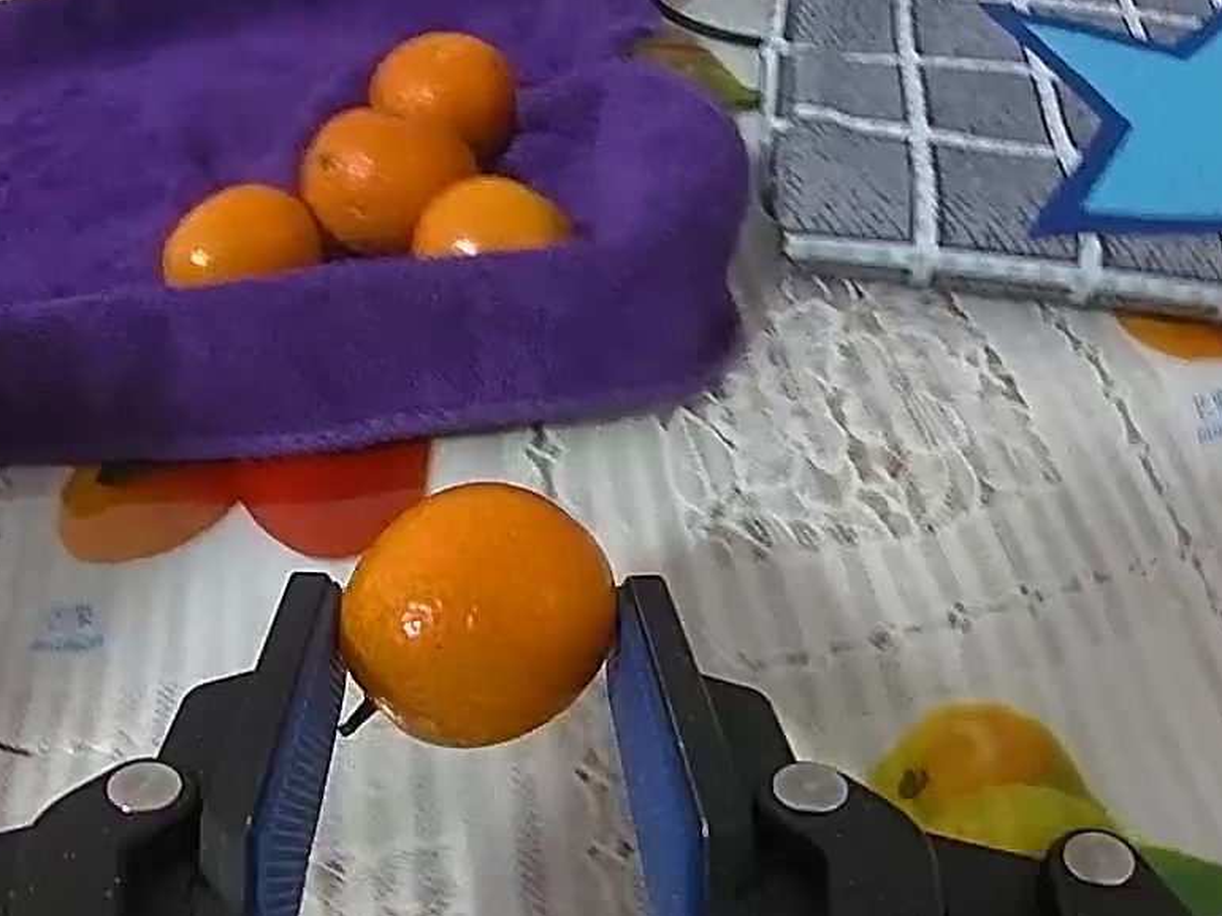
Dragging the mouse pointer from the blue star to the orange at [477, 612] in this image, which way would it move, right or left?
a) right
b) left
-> b)
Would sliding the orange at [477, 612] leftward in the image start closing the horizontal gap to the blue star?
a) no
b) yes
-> a)
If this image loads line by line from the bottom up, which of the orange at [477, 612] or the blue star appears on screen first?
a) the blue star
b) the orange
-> b)
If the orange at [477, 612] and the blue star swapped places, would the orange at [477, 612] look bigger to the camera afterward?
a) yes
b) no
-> b)
